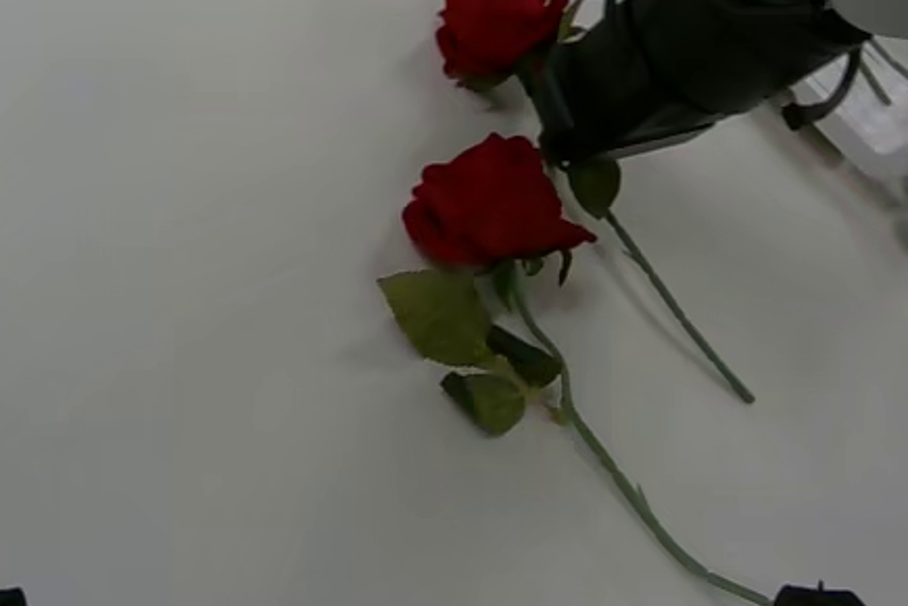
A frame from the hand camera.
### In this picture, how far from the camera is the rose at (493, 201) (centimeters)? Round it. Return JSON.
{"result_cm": 41}

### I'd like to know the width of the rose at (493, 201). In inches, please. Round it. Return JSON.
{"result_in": 3}

